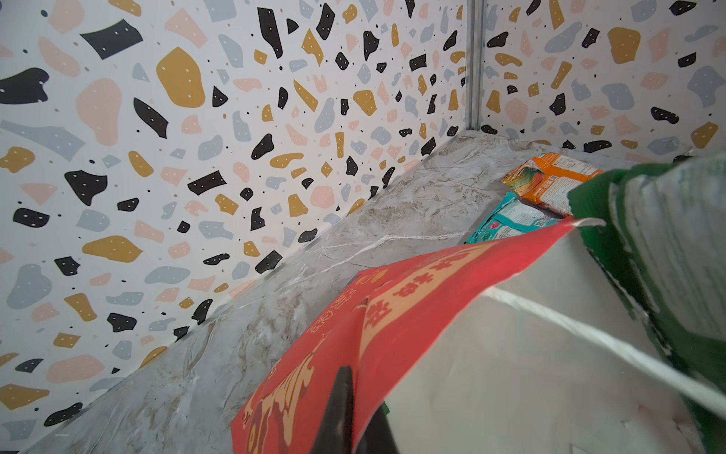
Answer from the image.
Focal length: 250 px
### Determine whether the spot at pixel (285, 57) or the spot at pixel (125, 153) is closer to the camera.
The spot at pixel (125, 153).

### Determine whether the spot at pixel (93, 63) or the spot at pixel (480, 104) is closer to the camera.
The spot at pixel (93, 63).

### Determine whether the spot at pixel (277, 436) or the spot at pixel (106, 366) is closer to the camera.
The spot at pixel (277, 436).

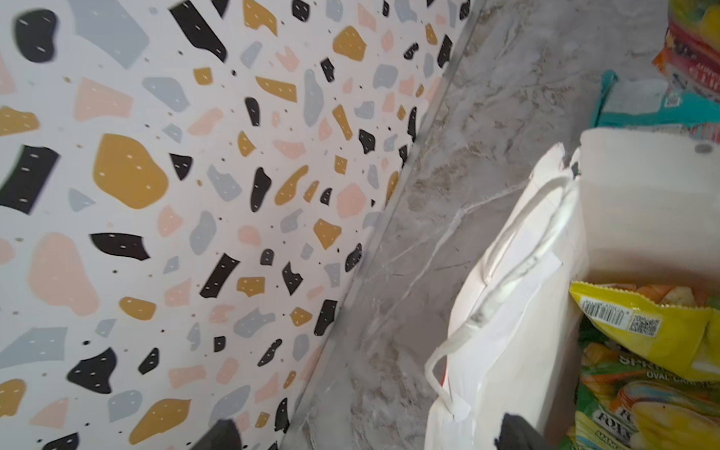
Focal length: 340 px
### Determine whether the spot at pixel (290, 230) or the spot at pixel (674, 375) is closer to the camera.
The spot at pixel (674, 375).

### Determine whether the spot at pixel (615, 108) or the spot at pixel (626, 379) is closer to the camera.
The spot at pixel (626, 379).

